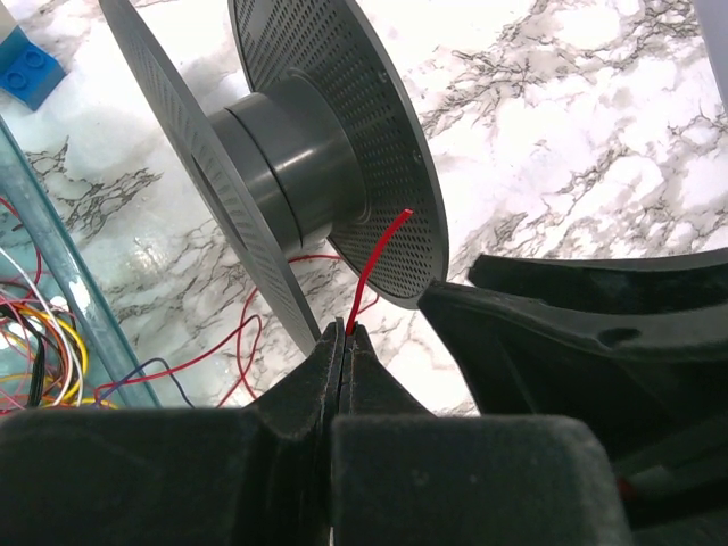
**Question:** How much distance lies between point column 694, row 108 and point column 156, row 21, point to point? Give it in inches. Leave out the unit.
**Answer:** 20.9

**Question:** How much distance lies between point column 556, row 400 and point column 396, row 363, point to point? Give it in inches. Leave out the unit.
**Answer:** 9.8

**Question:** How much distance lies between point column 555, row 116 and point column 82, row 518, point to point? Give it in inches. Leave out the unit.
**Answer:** 18.3

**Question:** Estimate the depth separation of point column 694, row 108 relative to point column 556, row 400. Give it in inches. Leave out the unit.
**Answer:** 13.7

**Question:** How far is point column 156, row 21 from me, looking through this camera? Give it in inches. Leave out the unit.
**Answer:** 11.7

